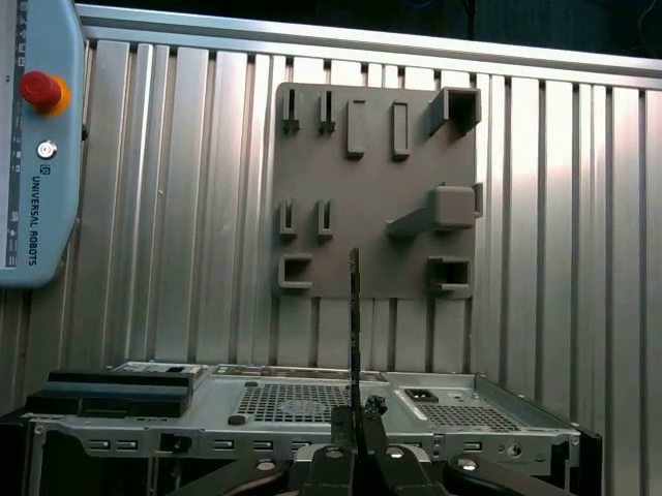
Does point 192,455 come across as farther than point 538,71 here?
No

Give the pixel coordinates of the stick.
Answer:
(354, 311)

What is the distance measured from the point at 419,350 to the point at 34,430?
0.320 m

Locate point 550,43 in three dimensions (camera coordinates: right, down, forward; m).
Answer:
(0.726, -0.689, 1.331)

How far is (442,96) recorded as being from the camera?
0.392 meters

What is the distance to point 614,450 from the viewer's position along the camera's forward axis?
0.426 metres

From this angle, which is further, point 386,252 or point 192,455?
point 386,252

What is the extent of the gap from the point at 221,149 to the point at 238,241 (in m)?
0.095

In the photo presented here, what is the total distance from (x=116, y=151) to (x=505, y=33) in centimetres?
134.9

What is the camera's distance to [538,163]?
1.450ft

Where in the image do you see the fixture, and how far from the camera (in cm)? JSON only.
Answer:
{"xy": [372, 197], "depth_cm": 41.6}

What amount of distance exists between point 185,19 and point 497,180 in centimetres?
36.4

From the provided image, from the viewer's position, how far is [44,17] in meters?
0.367

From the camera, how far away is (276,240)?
0.409 metres

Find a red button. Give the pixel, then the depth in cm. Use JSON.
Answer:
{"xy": [40, 90], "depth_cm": 34.3}

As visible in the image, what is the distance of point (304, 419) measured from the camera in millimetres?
261

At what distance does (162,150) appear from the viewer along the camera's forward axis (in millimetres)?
410

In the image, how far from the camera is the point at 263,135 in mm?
416

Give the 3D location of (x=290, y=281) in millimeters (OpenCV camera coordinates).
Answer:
(-36, 25, 370)
